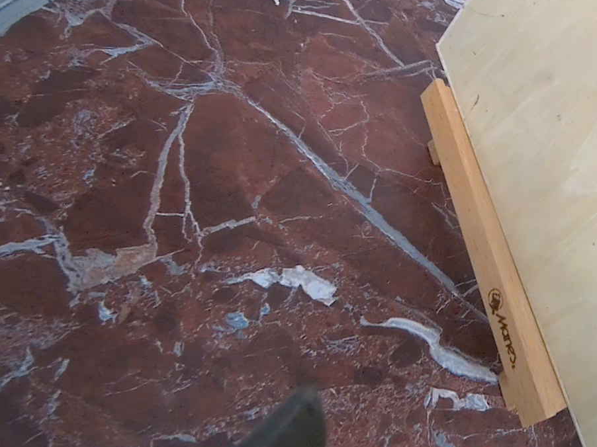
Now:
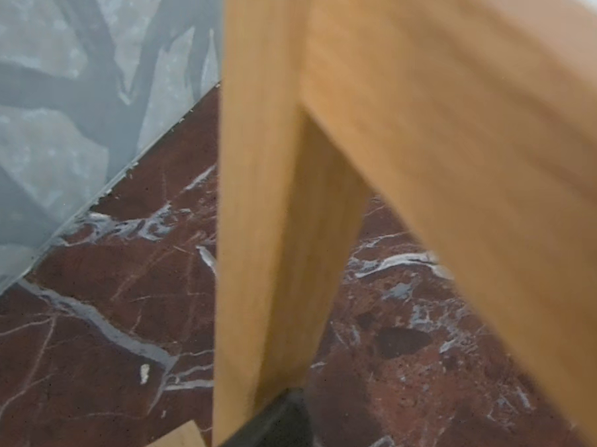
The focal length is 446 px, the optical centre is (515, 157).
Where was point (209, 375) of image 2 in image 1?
[320, 11]
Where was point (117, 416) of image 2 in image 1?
[266, 15]
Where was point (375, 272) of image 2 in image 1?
out of view
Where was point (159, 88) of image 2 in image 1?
out of view
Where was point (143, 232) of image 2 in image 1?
out of view
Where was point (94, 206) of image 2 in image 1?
out of view
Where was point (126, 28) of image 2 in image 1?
out of view
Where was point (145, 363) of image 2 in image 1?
out of view
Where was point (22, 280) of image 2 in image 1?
out of view
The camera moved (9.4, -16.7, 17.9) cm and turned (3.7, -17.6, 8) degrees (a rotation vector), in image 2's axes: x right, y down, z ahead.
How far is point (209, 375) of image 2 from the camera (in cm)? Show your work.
Match in image 1: (320, 11)
Lens distortion: small, but non-square pixels can throw off triangulation
Estimated depth ≈ 21.3 cm
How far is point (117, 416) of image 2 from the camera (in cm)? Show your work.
Match in image 1: (266, 15)
Lens distortion: small, but non-square pixels can throw off triangulation
Estimated depth ≈ 20.2 cm
